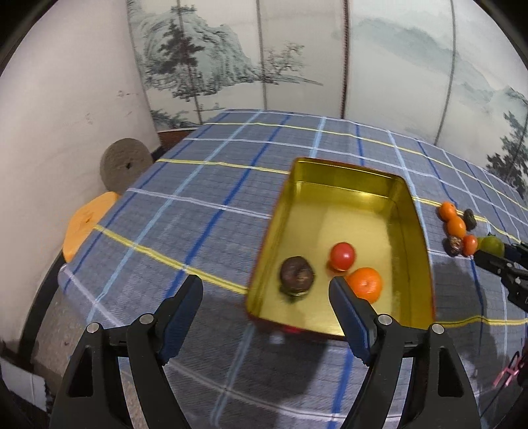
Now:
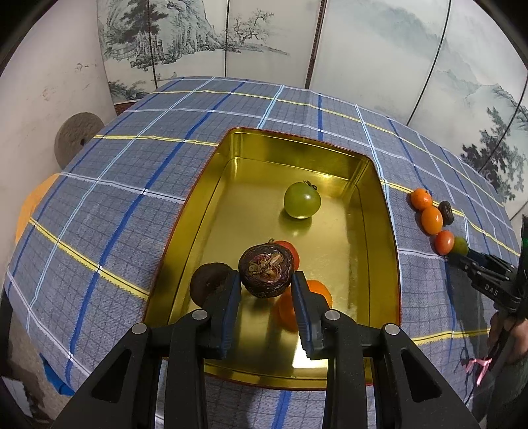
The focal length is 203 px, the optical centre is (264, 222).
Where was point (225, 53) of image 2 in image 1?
[263, 85]
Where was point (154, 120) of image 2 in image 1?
[217, 149]
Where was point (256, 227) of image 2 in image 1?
[321, 235]
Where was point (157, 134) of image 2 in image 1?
[224, 161]
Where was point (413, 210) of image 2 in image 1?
[441, 220]
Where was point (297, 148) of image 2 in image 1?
[348, 173]
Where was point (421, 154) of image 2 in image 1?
[447, 170]
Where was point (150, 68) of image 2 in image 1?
[192, 98]
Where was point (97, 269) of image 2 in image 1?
[183, 267]
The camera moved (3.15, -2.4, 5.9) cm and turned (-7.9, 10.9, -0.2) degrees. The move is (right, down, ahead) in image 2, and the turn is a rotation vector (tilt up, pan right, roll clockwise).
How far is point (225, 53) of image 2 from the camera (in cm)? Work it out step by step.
In image 1: (263, 85)
Lens distortion: too large to triangulate
Estimated depth ≈ 76.7 cm
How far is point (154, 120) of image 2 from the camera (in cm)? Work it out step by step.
In image 1: (217, 149)
Lens distortion: too large to triangulate
Estimated depth ≈ 31.3 cm
